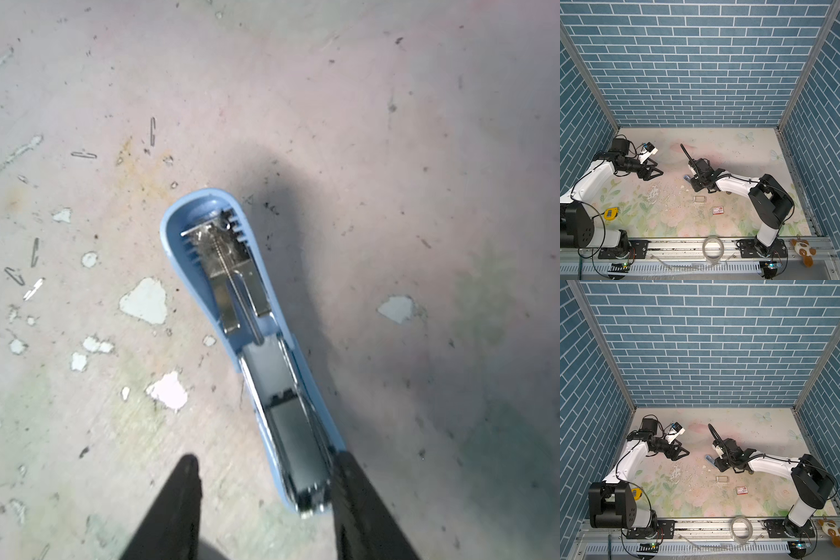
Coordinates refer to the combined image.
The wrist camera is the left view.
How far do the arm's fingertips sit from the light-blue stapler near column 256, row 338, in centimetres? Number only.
4.2
